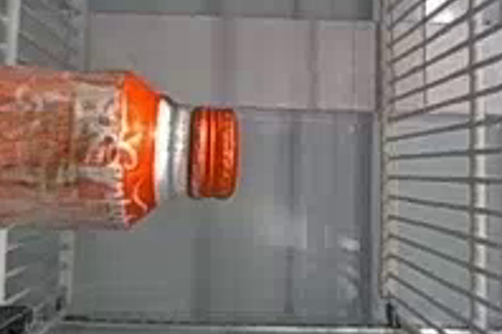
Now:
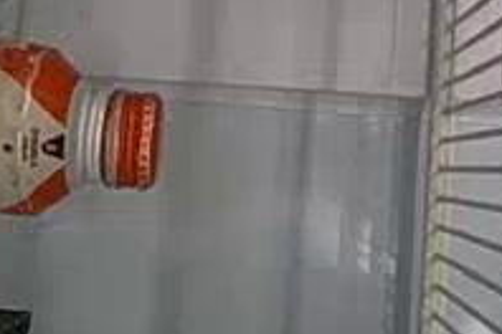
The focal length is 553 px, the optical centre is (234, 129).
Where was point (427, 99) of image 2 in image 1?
[376, 112]
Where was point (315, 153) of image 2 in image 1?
[303, 152]
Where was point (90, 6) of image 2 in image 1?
[139, 55]
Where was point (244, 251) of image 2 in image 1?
[258, 224]
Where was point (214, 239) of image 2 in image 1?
[236, 216]
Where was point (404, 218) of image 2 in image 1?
[365, 194]
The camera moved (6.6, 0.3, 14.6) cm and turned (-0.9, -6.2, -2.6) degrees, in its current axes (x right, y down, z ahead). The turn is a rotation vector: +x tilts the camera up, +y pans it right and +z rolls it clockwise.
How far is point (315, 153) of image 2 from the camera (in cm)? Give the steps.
Match in image 1: (303, 152)
Lens distortion: small
With the camera's turn undone = (303, 152) rotated by (0.9, 6.2, 2.6) degrees = (364, 148)
Parallax in x = 364 − 315 = 49 px
Pixels from centre = 364 − 234 = 130 px
Depth = (focal length × move right − pixels from centre × move ahead) ÷ parallax = (553 × 6.6 − 130 × 14.6) ÷ 49 = (3649.8 − 1898) ÷ 49 = 1751.8 ÷ 49 = 35.8 cm
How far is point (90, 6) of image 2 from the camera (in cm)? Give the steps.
Match in image 1: (139, 55)
Lens distortion: small
With the camera's turn undone = (139, 55) rotated by (0.9, 6.2, 2.6) degrees = (203, 44)
Parallax in x = 203 − 90 = 113 px
Pixels from centre = 203 − 234 = -31 px
Depth = (focal length × move right − pixels from centre × move ahead) ÷ parallax = (553 × 6.6 − (-31) × 14.6) ÷ 113 = (3649.8 − (-452.6)) ÷ 113 = 4102.4 ÷ 113 = 36.3 cm
